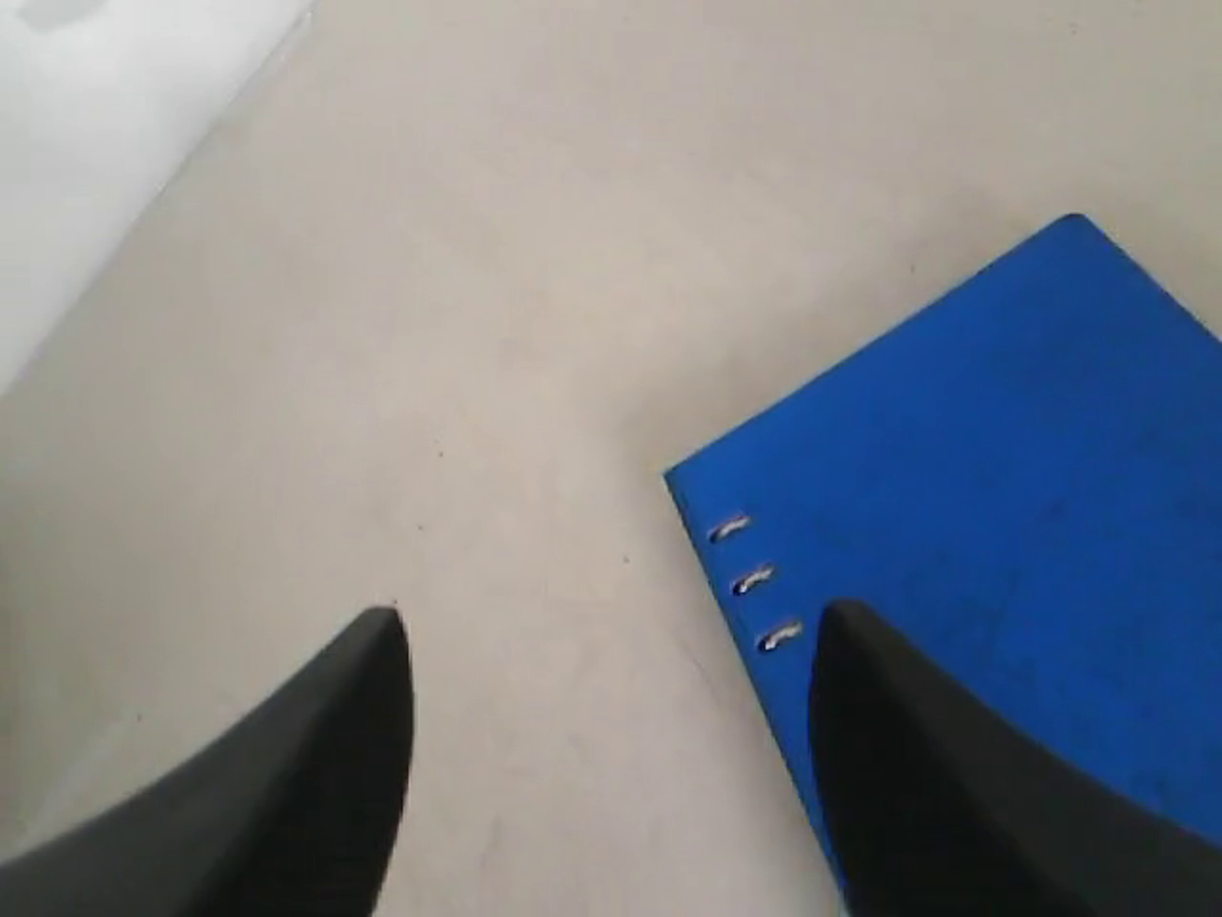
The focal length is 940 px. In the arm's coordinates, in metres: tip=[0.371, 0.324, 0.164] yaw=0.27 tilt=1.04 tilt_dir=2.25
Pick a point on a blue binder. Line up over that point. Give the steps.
Blue binder: pixel (999, 476)
Spot straight below the gripper: (968, 852)
Offset right in the picture ~ 0.032 m
Offset up in the picture ~ 0.093 m
Picture right, in the arm's axes = (cos(yaw), sin(yaw)) = (cos(0.27), sin(0.27)) = (0.964, 0.267)
Picture up, in the arm's axes = (-sin(yaw), cos(yaw)) = (-0.267, 0.964)
Move = offset right * picture right + offset up * picture up = 0.032 * (0.964, 0.267) + 0.093 * (-0.267, 0.964) = (0.006, 0.098) m
Target = tip + move = (0.371, 0.324) + (0.006, 0.098) = (0.377, 0.422) m
Distance to move = sqrt(0.006**2 + 0.098**2) = 0.098 m
Lined up to begin with (within 0.02 m)? 0.098 >= 0.02, so no
